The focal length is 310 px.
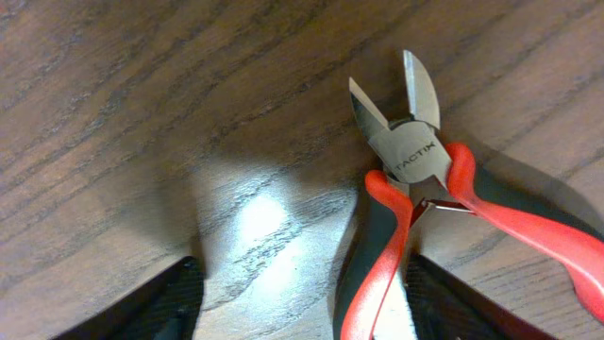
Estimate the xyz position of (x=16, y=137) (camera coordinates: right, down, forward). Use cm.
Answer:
(-7.6, -0.8, 8.1)

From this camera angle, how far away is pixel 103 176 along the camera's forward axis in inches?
3.36

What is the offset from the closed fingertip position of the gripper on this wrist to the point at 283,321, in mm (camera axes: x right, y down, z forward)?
(-5, 19, 12)

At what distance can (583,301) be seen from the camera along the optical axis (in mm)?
94

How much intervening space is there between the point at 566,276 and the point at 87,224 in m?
0.150

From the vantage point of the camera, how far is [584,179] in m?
0.082

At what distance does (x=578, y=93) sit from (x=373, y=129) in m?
0.051

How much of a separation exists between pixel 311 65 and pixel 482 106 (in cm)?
4.3

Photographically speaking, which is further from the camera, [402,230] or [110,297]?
[110,297]

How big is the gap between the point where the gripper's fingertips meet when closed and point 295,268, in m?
0.004

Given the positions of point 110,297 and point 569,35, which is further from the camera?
point 110,297

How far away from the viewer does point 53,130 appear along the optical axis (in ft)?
0.263

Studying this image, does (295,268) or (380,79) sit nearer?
(380,79)

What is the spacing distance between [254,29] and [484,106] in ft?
0.192

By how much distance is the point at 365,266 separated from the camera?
8.3 centimetres

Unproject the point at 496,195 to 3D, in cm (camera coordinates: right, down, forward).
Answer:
(4.9, 0.7, 7.5)

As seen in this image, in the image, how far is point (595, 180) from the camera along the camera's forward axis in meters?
0.082

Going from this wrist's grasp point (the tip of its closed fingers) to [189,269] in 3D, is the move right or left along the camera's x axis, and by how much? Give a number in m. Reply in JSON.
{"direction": "left", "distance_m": 0.031}

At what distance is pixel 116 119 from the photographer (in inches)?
3.09

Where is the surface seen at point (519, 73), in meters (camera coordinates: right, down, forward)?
(0.052, -0.023, 0.072)

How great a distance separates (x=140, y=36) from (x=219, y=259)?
6.5 centimetres

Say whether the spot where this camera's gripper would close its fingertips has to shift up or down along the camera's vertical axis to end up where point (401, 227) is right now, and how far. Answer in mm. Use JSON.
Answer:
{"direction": "up", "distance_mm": 21}

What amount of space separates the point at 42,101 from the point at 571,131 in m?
0.135

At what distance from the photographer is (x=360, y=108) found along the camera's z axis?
0.070 metres

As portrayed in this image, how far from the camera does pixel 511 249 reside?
0.092m
